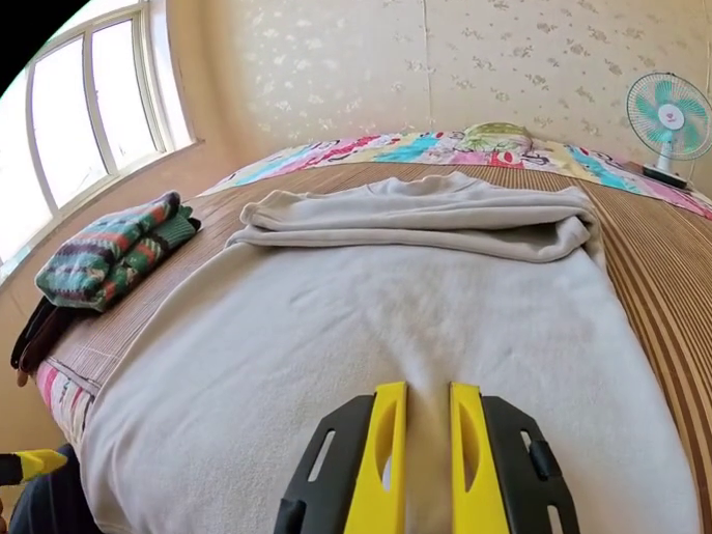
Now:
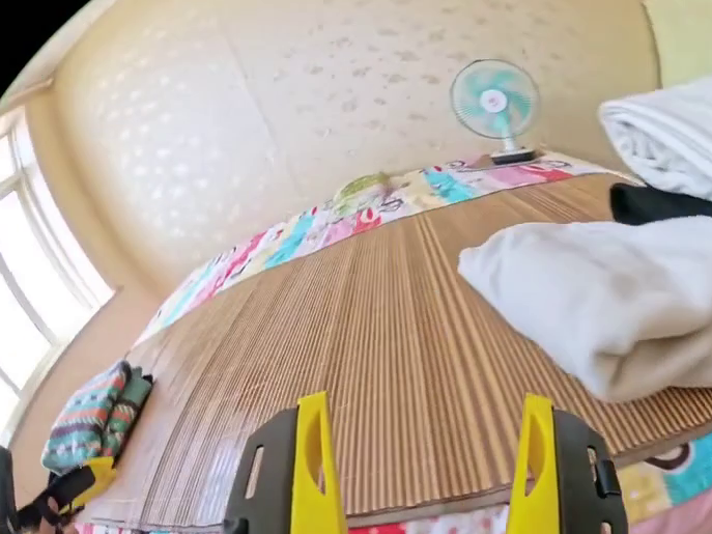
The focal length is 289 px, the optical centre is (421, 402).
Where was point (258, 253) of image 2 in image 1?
[366, 149]
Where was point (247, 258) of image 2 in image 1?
[351, 150]
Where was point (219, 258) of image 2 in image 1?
[317, 145]
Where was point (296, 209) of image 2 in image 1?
[420, 127]
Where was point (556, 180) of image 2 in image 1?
[711, 220]
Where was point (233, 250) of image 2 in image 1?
[336, 142]
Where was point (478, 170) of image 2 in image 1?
[628, 171]
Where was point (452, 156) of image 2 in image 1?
[601, 147]
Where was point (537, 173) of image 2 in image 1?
[692, 203]
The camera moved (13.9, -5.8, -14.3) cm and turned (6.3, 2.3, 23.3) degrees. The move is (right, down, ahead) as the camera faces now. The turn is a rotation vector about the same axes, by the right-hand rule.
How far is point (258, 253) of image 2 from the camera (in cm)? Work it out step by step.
Same point in image 1: (366, 149)
Lens distortion: too large to triangulate
Depth by eye ≈ 116.6 cm
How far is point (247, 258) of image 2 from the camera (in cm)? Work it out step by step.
Same point in image 1: (351, 150)
Lens distortion: too large to triangulate
Depth by eye ≈ 118.5 cm
